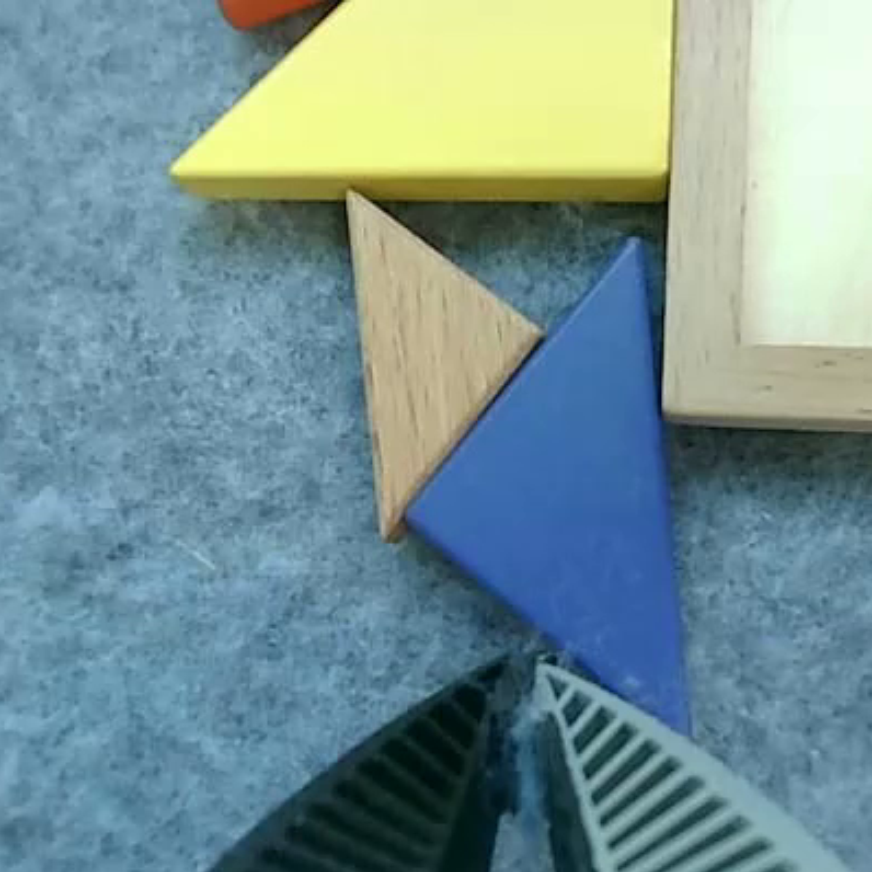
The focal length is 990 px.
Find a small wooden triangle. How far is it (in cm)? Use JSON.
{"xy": [443, 345], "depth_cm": 13.0}
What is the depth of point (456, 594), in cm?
13.5
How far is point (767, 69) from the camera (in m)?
0.133
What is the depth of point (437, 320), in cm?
13.0
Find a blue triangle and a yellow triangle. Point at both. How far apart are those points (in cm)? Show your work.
Blue triangle: at (546, 505), depth ≈ 12.7 cm
Yellow triangle: at (439, 99), depth ≈ 13.2 cm
Difference across the image ≈ 5.6 cm
Depth difference = 13.2 - 12.7 = 0.5 cm
Straight-line distance = √(difference across the image² + depth difference²) = √(5.6² + 0.5²) = 5.6 cm
